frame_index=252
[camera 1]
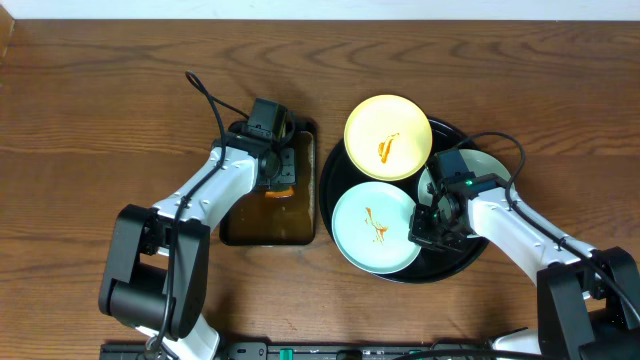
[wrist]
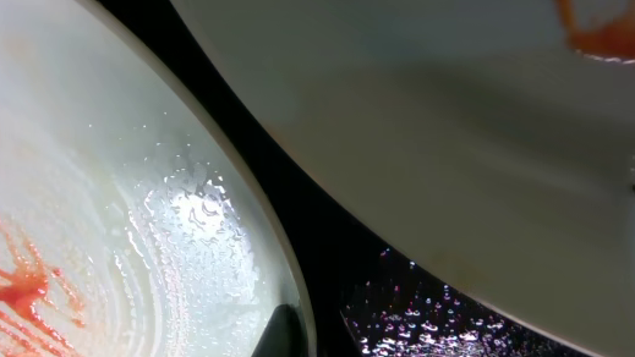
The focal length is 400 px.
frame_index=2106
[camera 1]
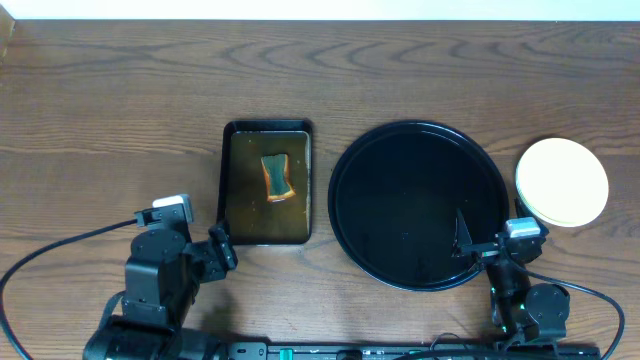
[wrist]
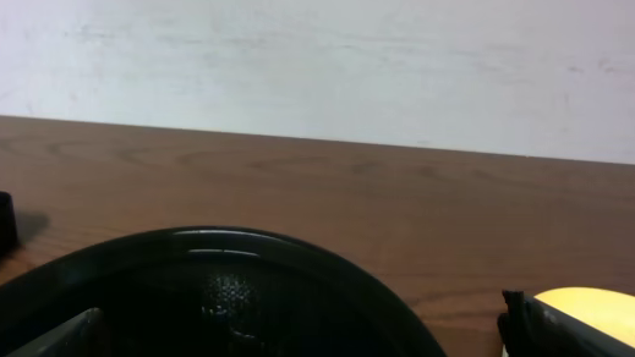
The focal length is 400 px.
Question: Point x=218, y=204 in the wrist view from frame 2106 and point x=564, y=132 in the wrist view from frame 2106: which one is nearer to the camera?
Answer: Point x=218, y=204 in the wrist view from frame 2106.

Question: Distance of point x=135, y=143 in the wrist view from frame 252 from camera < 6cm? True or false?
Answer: False.

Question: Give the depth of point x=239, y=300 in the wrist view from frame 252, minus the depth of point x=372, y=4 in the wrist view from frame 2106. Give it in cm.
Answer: -42.2cm.

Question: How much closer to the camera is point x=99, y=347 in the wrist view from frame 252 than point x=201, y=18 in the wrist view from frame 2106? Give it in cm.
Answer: 43.8cm.

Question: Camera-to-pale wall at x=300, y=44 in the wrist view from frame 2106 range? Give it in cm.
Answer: ~55.1cm.

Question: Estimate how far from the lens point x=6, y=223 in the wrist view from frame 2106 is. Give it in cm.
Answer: ~34.9cm.

